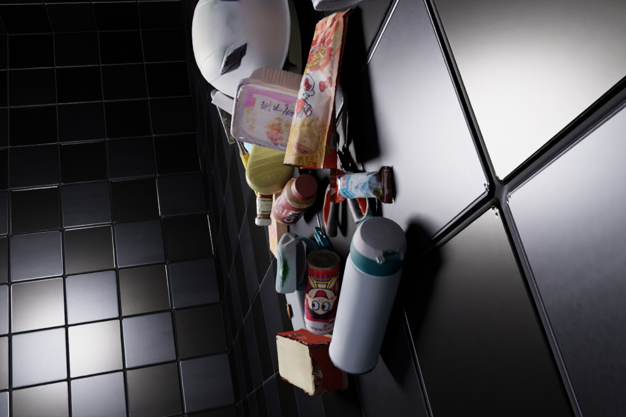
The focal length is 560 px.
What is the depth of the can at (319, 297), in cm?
89.8
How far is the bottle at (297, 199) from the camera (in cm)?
99.0
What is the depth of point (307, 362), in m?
0.924
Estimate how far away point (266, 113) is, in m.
0.901
